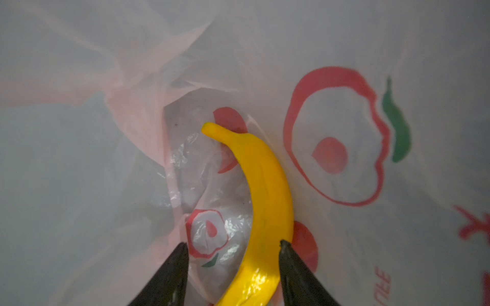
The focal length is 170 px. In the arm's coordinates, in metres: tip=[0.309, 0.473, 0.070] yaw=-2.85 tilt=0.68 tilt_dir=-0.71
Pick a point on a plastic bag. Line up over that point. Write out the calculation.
Plastic bag: at (434, 190)
Where the gripper would land: (248, 233)
Error right in the picture ≈ 0.108 m
Error up in the picture ≈ 0.029 m
Picture right, in the arm's axes = (cos(yaw), sin(yaw)) = (cos(-2.85), sin(-2.85)) = (-0.958, -0.287)
Picture up, in the arm's axes = (-sin(yaw), cos(yaw)) = (0.287, -0.958)
Move = error right × picture right + error up × picture up = 0.108 × (-0.958, -0.287) + 0.029 × (0.287, -0.958) = (-0.095, -0.059) m
Goal = tip + move = (0.309, 0.473) + (-0.095, -0.059) = (0.214, 0.414) m
Distance to move = √((-0.095)² + (-0.059)²) = 0.112 m
Lined up before moving (within 0.02 m)? 0.112 ≥ 0.02, so no
